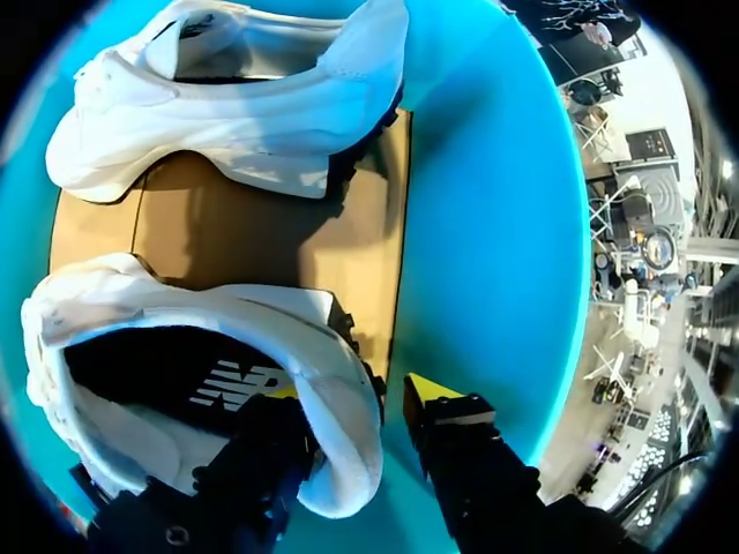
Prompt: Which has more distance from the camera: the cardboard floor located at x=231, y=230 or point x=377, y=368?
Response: point x=377, y=368

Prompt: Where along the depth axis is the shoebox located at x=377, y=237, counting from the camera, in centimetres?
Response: 17.6cm

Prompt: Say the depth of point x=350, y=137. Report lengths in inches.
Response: 4.2in

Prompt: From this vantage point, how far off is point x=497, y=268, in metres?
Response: 0.096m

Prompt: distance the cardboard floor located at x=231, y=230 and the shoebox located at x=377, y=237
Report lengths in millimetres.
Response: 103mm

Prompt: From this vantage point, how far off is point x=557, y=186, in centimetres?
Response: 6.5cm

